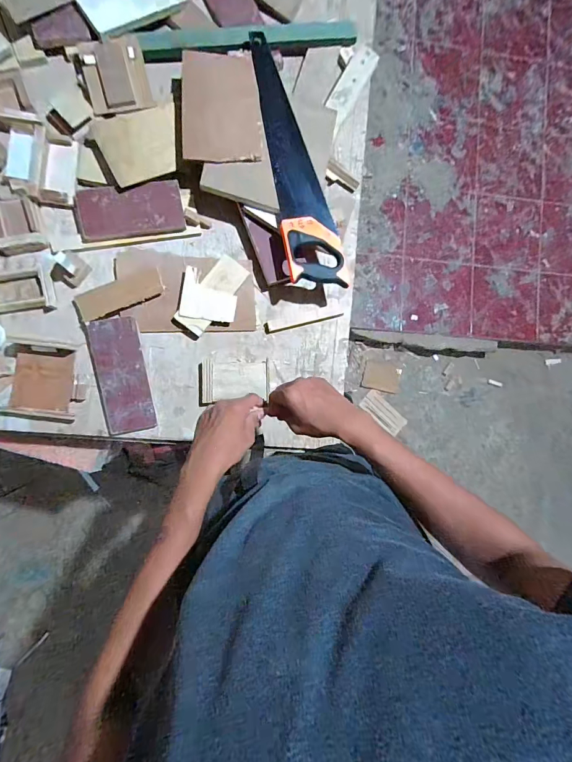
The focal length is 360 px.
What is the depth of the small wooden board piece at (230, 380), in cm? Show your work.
Opposite edges: (198, 382), (270, 380)
Physical size ~ 15.0 cm
Apparent size = sqrt((270 - 198)**2 + (382 - 380)**2) = 72 px
Depth = focal length * physical size / apparent size = 360 * 15.0 / 72 = 75.0 cm
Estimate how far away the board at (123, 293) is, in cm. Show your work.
Opposite edges: (76, 312), (161, 279)
Physical size ~ 18.1 cm
Apparent size = sqrt((161 - 76)**2 + (312 - 279)**2) = 91 px
Depth = focal length * physical size / apparent size = 360 * 18.1 / 91 = 71.6 cm
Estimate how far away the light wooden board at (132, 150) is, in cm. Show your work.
Opposite edges: (90, 147), (175, 127)
Physical size ~ 16.9 cm
Apparent size = sqrt((175 - 90)**2 + (147 - 127)**2) = 87 px
Depth = focal length * physical size / apparent size = 360 * 16.9 / 87 = 69.9 cm
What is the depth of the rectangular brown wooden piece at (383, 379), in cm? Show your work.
Opposite edges: (363, 372), (400, 380)
Physical size ~ 16.0 cm
Apparent size = sqrt((400 - 363)**2 + (380 - 372)**2) = 38 px
Depth = focal length * physical size / apparent size = 360 * 16.0 / 38 = 151.6 cm
